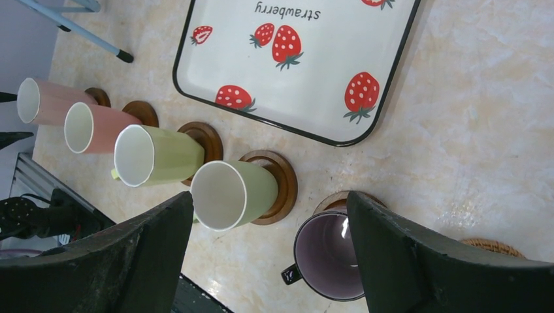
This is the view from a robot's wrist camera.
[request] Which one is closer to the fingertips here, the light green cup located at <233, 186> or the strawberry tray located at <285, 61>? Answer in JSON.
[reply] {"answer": "light green cup"}
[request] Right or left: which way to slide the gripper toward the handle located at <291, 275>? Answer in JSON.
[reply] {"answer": "right"}
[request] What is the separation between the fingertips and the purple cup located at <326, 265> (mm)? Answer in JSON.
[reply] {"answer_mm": 220}
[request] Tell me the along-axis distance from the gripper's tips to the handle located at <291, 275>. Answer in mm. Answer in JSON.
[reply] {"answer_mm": 21}
